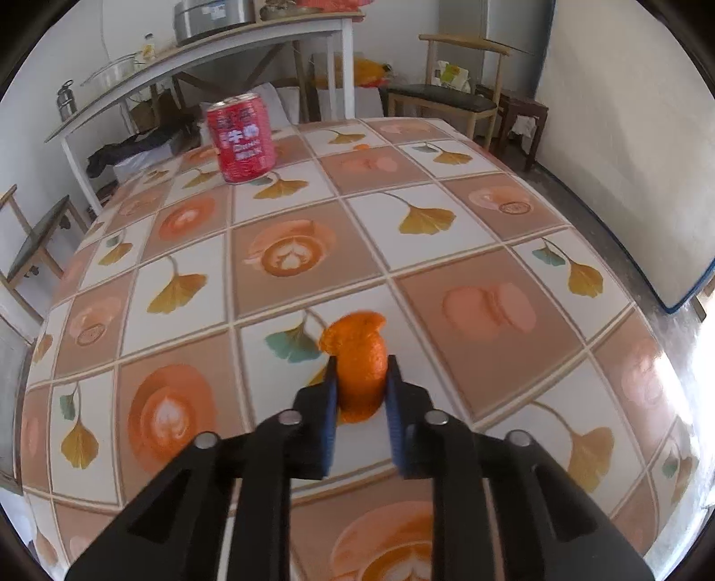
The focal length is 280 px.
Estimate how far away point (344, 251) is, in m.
0.180
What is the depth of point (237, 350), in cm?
13.8
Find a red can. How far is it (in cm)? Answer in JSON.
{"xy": [239, 126], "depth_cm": 20.4}
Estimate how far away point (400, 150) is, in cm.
28.2
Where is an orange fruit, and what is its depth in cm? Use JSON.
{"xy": [353, 339], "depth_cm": 11.0}
